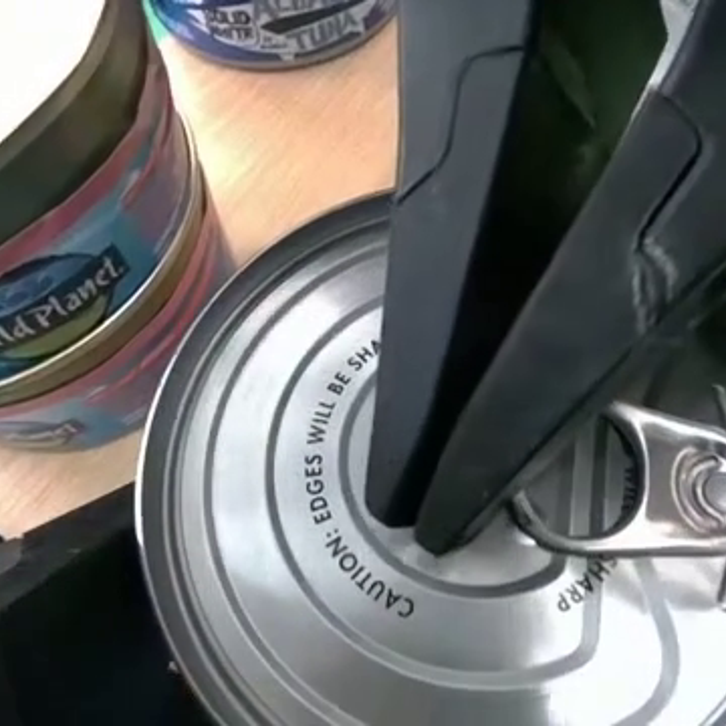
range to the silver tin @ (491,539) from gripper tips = 0.035 m
